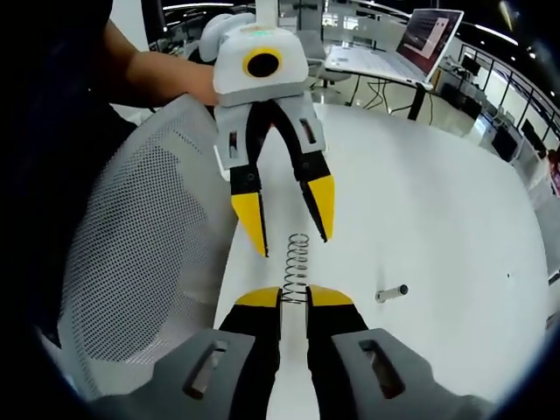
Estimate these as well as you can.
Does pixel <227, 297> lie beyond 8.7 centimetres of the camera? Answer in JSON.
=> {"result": true}
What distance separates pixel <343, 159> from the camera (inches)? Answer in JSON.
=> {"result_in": 13.1}
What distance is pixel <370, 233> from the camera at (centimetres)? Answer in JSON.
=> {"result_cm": 24.8}
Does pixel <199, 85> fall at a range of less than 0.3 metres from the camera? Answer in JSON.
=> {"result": true}
